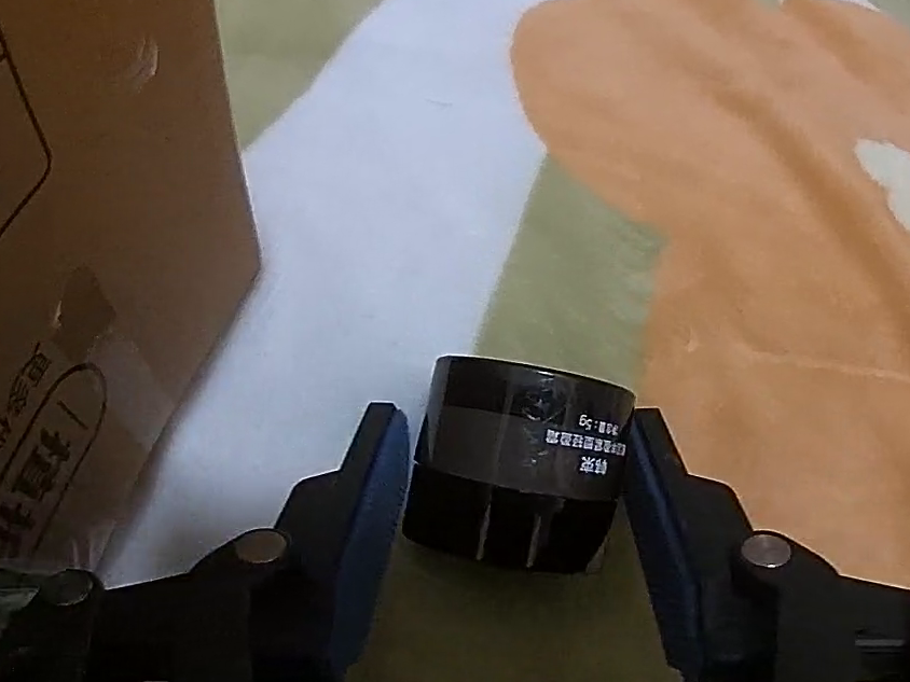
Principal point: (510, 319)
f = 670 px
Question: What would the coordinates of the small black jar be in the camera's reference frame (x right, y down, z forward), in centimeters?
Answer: [0.1, 3.2, 9.7]

